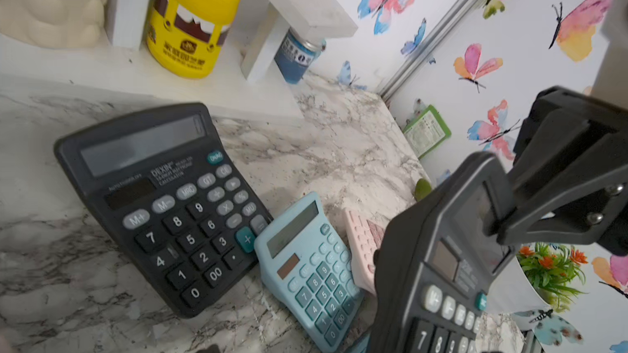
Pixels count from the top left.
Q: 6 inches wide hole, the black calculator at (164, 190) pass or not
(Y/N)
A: Y
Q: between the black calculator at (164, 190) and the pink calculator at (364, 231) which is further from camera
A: the pink calculator
